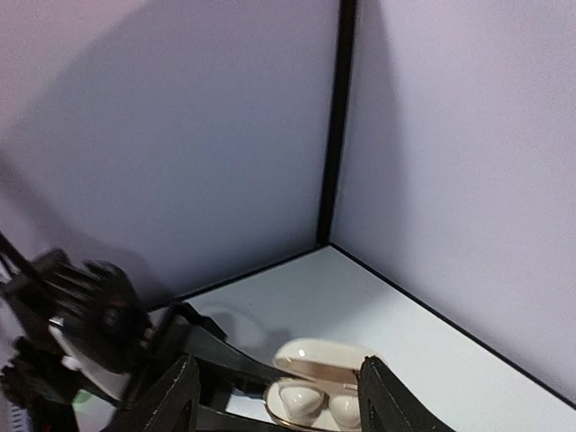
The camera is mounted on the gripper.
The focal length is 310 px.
1. please estimate depth for the surface at (508, 366)
Looking through the camera, the surface at (508, 366) is about 17.9 in away.
2. please estimate depth for the surface at (336, 322)
Looking through the camera, the surface at (336, 322) is about 23.4 in away.
3. please estimate depth for the surface at (184, 163)
Looking through the camera, the surface at (184, 163) is about 22.2 in away.
